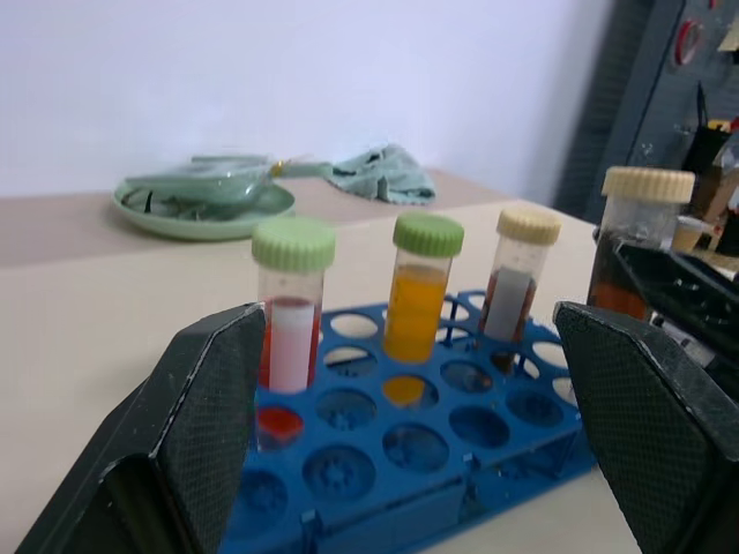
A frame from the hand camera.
Operator: What is the distance between the camera and pixel x=681, y=407? (in mm) Digits only.
Robot: 62
Operator: What is the distance between the camera and pixel x=103, y=215? (in mm) Digits only.
Robot: 483
Operator: What is the distance between the camera and pixel x=450, y=402? (in mm) Digits only.
Robot: 212
Operator: What is the distance between the camera and pixel x=499, y=516? (in mm) Digits only.
Robot: 210
Operator: What is the distance between the camera and pixel x=524, y=222? (in mm) Digits only.
Robot: 240
